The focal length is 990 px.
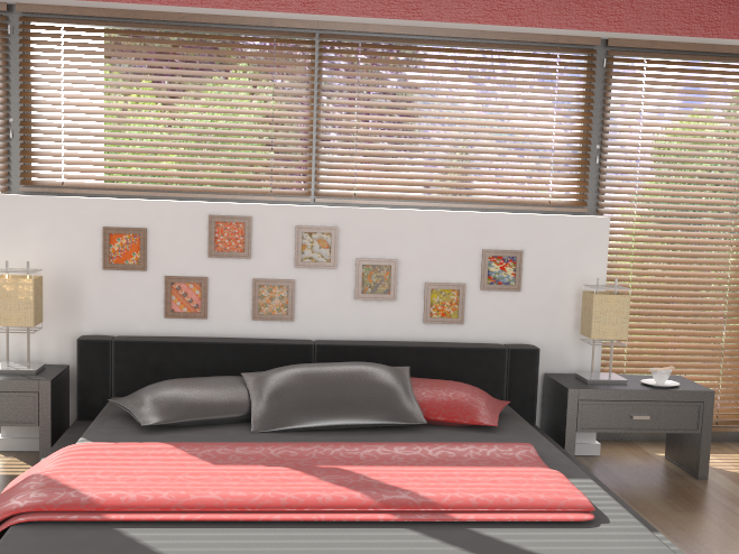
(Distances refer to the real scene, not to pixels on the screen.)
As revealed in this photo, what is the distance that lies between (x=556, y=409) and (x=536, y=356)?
273mm

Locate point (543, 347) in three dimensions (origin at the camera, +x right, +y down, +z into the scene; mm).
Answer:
(864, 349, 4917)

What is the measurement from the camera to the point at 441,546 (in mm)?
2679

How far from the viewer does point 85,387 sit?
14.9ft

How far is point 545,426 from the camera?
4826mm

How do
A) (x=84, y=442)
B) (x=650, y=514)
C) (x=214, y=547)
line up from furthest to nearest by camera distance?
(x=650, y=514) > (x=84, y=442) > (x=214, y=547)

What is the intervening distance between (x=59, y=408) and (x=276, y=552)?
7.16 feet

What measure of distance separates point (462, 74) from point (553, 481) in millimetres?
2501

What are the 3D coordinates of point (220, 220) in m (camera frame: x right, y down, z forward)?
(-0.70, -0.26, 4.70)

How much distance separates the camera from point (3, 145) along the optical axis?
15.9 ft

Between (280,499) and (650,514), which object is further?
(650,514)

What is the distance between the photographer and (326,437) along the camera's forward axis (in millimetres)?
3871

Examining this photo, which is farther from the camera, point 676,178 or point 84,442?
point 676,178

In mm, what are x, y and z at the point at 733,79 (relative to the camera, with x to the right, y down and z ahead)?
(1896, -1028, 5195)

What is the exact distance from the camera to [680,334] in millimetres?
5260

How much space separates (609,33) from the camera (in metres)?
4.95

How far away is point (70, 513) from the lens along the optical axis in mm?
2798

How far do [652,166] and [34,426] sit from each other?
3346mm

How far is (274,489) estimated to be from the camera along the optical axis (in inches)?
117

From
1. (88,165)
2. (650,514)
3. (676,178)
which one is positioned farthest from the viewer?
(676,178)

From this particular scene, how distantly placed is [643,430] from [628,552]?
76.2 inches

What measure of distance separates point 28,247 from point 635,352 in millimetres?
3098

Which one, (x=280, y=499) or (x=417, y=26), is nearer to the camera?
(x=280, y=499)
